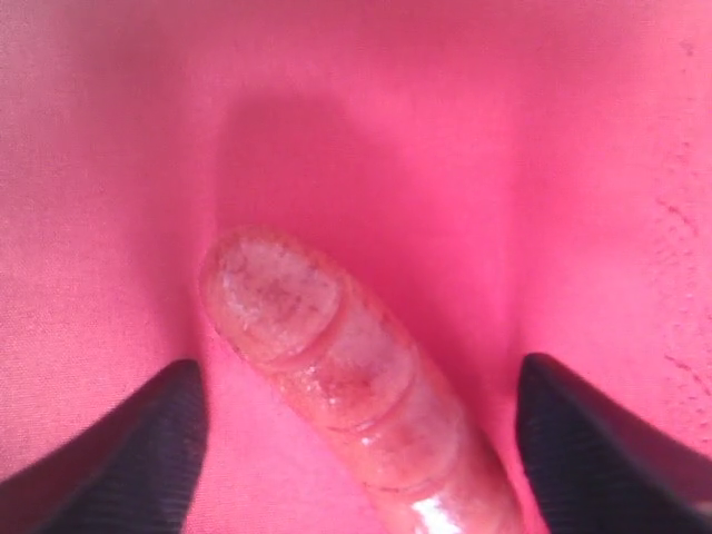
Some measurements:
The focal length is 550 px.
**Tell me how far into the scene point <141, 49> sits, measured from the camera. Use inches. Leave out the unit.**
4.9

**Pick the farther one: point <160, 447> or point <97, 215>.**
point <97, 215>

**In this picture, how far from the camera is point <419, 185>? Use inches. Leave out the unit.**
5.1

**From where this photo was taken, how far away is point <553, 196>? Use inches. Leave out the unit.**
5.1

**What depth does the camera see point <639, 338> at? Use inches. Leave out the unit.**
5.1

**I want to know how far point <160, 447> is from point <639, 338>. Use inches. Leave out the unit.**
4.2

**What's the straight distance from point <419, 185> over to point <141, 49>? Use inches. Leave out the unit.**
2.8

**What's the z-distance of point <679, 460> from the camera? Use inches. Leave out the unit.**
3.0

